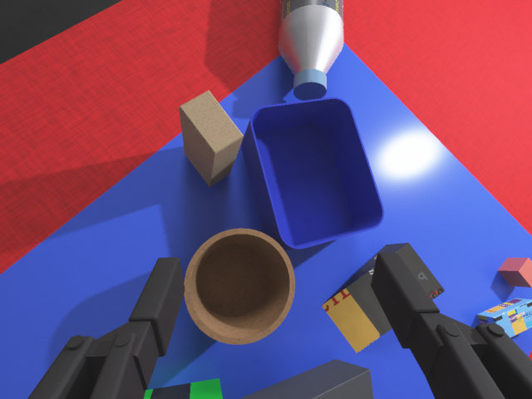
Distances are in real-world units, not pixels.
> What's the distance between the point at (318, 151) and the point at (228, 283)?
151 millimeters
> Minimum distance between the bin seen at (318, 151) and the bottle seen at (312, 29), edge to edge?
14 millimeters
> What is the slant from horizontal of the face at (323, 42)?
30°
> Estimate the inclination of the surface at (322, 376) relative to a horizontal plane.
90°
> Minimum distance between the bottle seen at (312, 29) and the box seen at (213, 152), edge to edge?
87 millimeters
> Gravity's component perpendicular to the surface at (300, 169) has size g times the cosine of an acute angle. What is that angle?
0°
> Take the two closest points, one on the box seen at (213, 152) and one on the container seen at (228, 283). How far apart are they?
44 millimeters
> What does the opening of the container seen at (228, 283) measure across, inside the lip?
66 millimeters
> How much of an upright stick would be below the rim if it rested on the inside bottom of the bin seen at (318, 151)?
48 millimeters
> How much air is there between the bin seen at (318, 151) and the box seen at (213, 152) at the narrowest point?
16 millimeters
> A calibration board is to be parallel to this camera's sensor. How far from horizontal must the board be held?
18°
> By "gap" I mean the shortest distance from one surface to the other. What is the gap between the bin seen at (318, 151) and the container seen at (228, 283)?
5 millimeters
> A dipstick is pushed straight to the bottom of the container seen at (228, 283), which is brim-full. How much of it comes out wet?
46 millimeters
